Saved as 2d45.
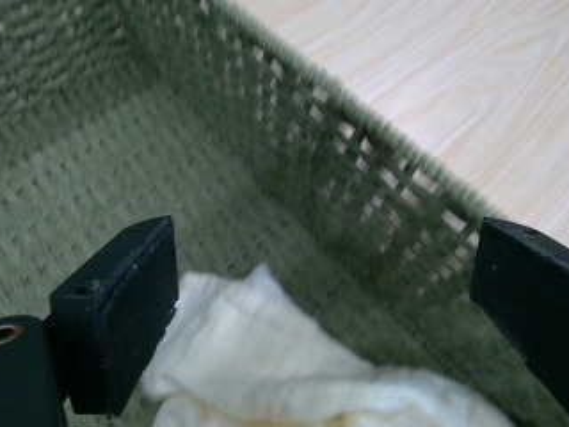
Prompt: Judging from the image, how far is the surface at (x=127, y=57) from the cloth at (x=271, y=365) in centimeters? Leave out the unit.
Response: 25.4

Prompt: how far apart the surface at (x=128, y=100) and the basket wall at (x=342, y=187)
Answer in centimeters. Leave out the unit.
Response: 19.3

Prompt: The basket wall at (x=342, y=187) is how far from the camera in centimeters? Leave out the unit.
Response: 18.1

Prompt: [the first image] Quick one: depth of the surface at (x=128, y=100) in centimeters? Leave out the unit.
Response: 28.9

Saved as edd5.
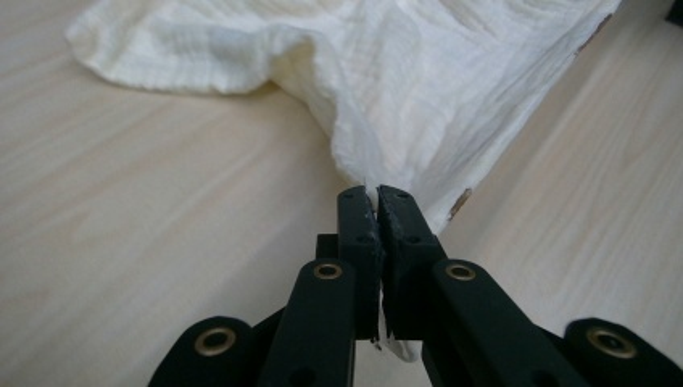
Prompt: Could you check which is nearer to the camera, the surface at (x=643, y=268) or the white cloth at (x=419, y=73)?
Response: surface at (x=643, y=268)

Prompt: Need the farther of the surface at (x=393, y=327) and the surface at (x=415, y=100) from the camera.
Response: surface at (x=415, y=100)

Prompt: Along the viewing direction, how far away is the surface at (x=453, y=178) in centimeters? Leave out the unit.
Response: 17.9

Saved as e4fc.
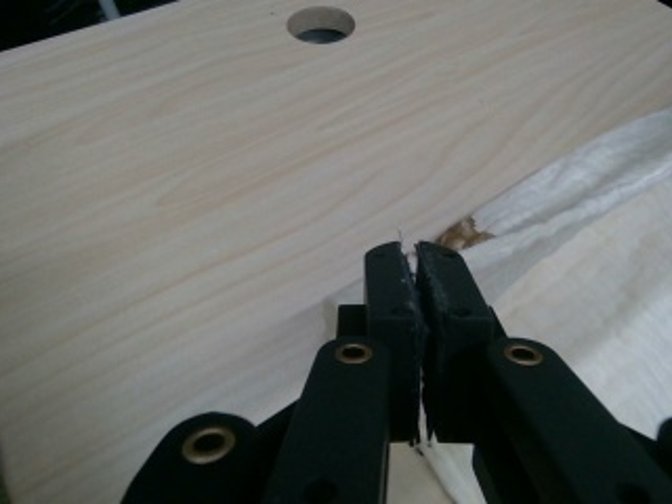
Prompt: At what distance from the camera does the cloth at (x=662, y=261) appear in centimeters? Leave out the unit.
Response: 21.7

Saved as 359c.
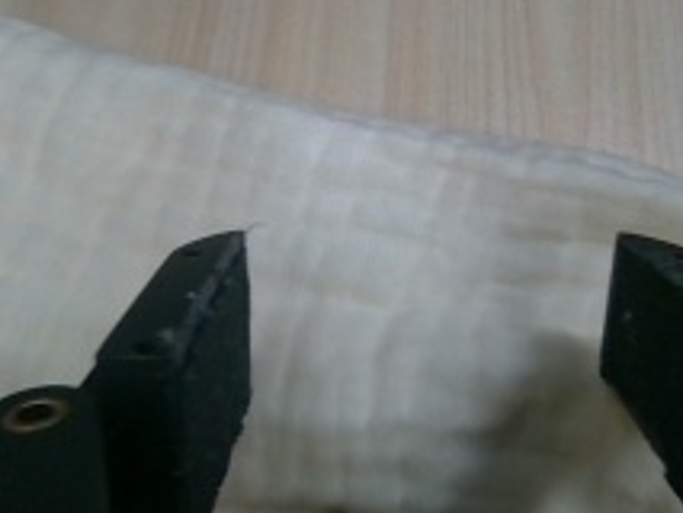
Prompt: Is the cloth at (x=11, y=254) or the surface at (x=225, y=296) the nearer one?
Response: surface at (x=225, y=296)

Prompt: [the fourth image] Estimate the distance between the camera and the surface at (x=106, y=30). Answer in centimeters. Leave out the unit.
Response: 15.6

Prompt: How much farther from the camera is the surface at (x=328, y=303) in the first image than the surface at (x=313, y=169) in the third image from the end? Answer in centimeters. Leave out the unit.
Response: 3.9

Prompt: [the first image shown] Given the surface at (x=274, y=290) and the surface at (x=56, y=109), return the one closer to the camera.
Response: surface at (x=274, y=290)

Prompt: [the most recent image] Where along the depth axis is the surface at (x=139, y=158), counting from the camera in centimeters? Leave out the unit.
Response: 14.4

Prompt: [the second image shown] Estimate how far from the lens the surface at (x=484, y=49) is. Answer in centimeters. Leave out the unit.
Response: 23.6

